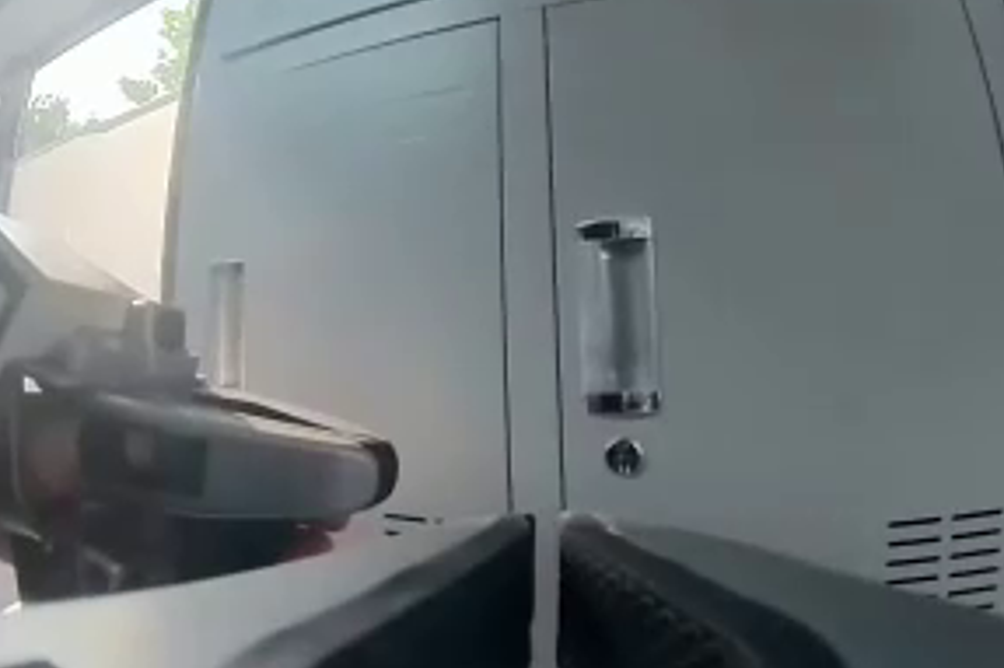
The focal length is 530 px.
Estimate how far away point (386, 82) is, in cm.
34.8
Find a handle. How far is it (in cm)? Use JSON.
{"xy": [620, 316], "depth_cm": 28.7}
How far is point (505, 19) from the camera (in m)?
0.329
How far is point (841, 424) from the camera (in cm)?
25.0
